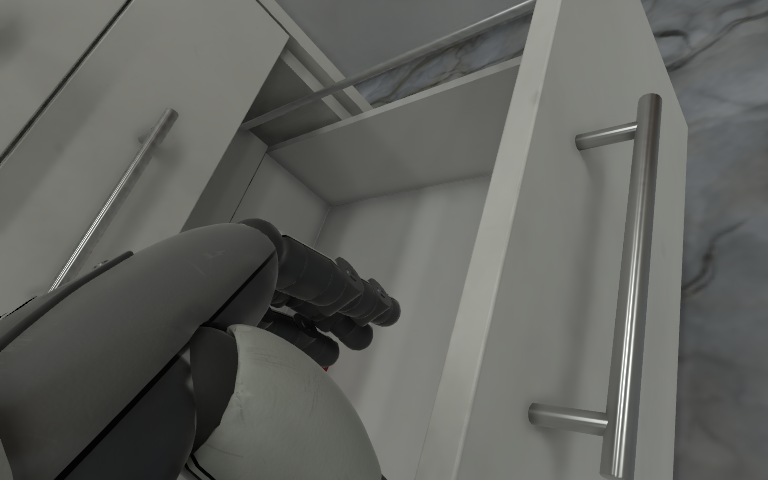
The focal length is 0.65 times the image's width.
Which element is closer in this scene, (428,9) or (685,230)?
(685,230)

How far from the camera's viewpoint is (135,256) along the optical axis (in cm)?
8.6

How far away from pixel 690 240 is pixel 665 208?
0.779 ft

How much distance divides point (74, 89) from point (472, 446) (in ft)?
1.386

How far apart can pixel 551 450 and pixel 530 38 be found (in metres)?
0.226

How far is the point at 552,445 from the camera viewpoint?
240 mm

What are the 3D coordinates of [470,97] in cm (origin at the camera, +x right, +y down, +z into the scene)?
(9.2, -15.1, 53.5)

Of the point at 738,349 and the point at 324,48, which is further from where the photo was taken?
the point at 324,48

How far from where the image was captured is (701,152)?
0.681m

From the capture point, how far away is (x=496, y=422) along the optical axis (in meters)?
0.205

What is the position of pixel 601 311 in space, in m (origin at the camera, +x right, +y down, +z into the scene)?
(0.130, 0.043, 0.302)

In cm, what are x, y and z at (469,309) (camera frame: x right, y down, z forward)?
(3.7, 3.0, 21.7)

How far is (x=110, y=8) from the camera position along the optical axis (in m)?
0.447

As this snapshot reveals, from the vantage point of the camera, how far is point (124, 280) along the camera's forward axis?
0.244ft

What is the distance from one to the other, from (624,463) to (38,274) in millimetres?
413

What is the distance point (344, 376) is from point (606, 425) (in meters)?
0.439

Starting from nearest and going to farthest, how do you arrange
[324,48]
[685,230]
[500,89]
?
[500,89]
[685,230]
[324,48]

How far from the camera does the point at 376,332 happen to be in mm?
615

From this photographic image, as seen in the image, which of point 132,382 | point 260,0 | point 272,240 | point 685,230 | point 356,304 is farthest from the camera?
point 685,230

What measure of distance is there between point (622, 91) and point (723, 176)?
37.5cm

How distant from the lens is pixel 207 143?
505mm

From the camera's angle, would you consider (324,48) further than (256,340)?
Yes

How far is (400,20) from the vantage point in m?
1.242
